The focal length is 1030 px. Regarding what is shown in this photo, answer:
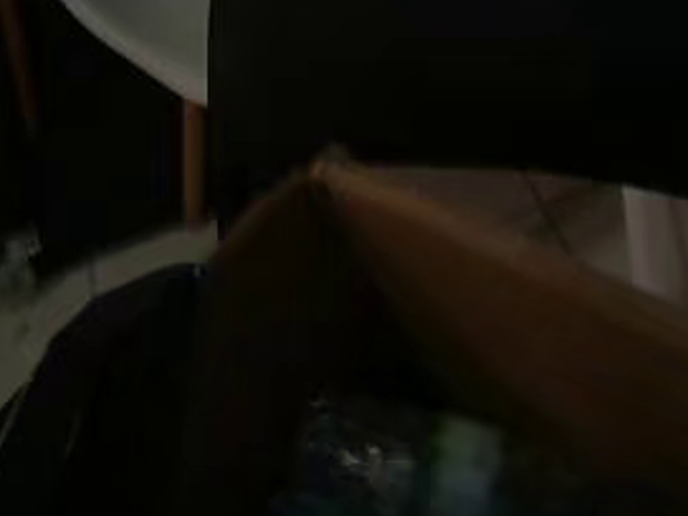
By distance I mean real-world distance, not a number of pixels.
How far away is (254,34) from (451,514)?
23.3 centimetres

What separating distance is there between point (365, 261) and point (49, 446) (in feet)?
1.328

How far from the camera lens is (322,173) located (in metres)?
0.464

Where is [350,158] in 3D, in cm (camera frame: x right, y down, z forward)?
(0.3, -4.7, 47.9)

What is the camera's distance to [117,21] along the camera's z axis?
849mm

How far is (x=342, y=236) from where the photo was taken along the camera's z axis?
18.84 inches

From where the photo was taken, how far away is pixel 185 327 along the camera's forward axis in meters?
0.109

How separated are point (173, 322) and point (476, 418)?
41.7 centimetres

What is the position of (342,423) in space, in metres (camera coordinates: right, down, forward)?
(0.000, 0.074, 0.480)

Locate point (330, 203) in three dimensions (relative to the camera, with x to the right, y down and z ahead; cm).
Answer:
(-0.6, -2.5, 46.6)

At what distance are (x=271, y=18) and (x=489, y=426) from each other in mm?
216

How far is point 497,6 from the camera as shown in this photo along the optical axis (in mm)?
428

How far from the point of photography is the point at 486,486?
0.449 m

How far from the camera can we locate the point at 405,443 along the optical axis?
46.5cm

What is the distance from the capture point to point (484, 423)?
49.3 centimetres

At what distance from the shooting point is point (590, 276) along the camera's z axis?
0.380m
